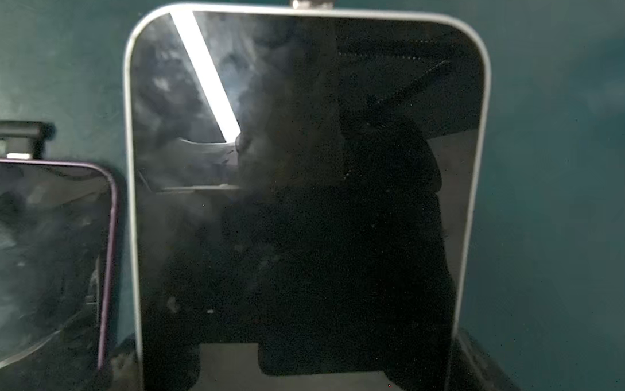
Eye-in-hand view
the white-rimmed phone at (x=309, y=157) depth estimate (millimeters): 78
line length the white-rimmed phone at (x=309, y=157) to the spot at (x=190, y=277) (millimeters): 34
closer to viewer the spot at (x=32, y=53) vs the spot at (x=190, y=277): spot at (x=190, y=277)
depth to the spot at (x=230, y=309) (millimeters): 84
